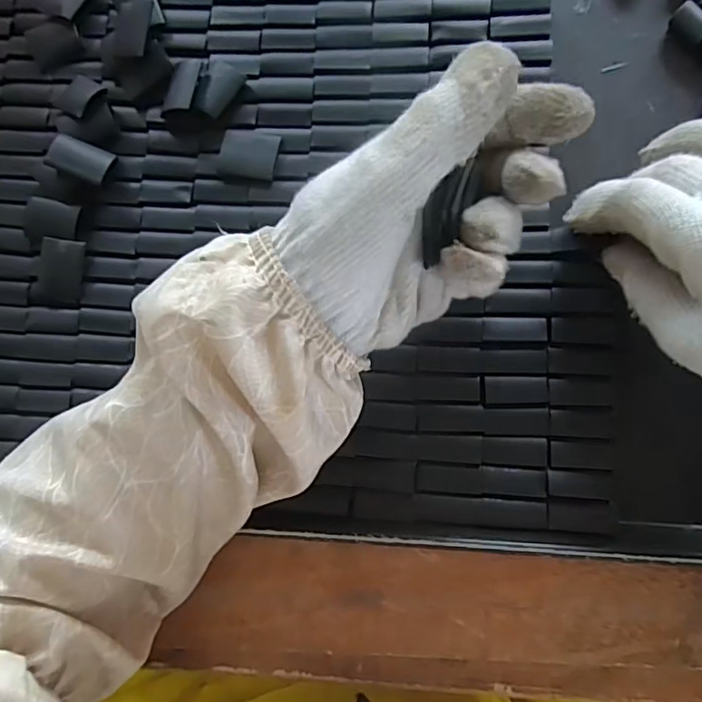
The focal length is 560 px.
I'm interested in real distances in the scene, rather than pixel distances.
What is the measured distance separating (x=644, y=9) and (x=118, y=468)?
361 mm

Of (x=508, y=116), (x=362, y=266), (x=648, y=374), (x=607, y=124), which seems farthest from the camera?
(x=607, y=124)

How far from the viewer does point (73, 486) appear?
0.740 feet

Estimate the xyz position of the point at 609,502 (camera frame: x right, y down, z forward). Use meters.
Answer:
(0.125, 0.073, 0.269)

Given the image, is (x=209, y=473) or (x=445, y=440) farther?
(x=445, y=440)

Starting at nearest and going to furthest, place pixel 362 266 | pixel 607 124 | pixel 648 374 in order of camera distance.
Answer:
pixel 362 266
pixel 648 374
pixel 607 124

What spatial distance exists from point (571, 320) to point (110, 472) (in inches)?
8.81

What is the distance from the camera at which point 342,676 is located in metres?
0.301

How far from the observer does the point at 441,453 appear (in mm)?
279

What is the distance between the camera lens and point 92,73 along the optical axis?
32.9 centimetres

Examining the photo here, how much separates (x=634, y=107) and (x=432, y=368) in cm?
18.1

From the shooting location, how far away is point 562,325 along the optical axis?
0.278m

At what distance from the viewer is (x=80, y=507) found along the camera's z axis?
226 millimetres

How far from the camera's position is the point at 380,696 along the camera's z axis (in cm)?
39.8

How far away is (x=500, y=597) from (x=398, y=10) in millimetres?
320

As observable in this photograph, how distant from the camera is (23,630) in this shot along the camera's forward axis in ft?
0.745

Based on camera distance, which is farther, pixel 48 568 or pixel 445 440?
pixel 445 440

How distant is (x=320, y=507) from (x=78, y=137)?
244mm

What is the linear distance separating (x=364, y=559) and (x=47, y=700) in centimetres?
15.0

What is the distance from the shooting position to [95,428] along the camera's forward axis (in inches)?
8.97

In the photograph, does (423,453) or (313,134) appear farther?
(313,134)

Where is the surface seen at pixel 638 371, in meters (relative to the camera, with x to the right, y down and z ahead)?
(0.140, 0.010, 0.271)

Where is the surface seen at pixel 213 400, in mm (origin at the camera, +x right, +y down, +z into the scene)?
(-53, 19, 213)
